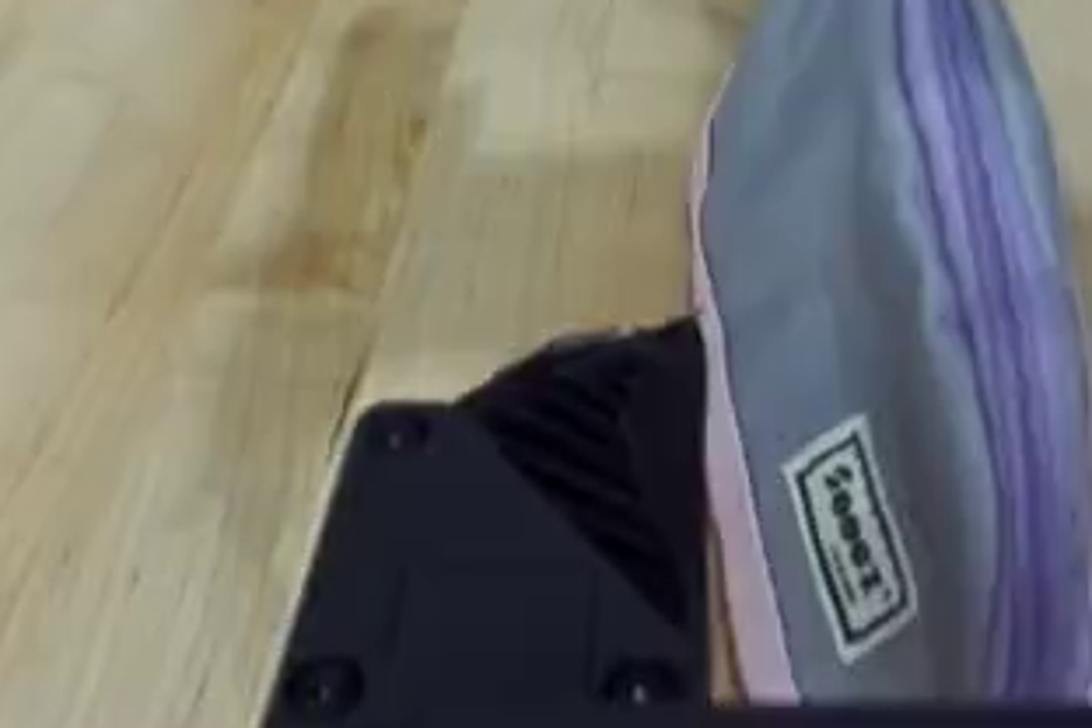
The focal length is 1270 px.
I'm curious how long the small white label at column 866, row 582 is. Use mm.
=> 37 millimetres.
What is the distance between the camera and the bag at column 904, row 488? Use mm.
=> 211 millimetres.
